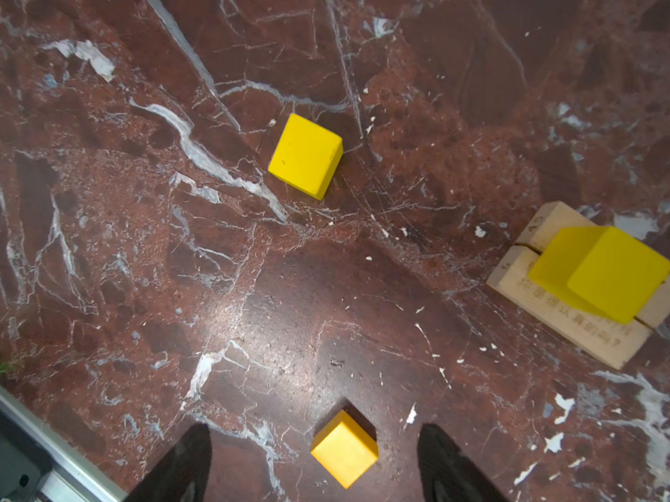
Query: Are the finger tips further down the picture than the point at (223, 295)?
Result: Yes.
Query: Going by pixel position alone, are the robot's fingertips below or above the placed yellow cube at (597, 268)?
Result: The robot's fingertips appear below the placed yellow cube at (597, 268) in the image.
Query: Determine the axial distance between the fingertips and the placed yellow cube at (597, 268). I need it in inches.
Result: The placed yellow cube at (597, 268): 2.1 in.
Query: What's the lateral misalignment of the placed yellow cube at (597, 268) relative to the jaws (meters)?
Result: Around 0.125 m right.
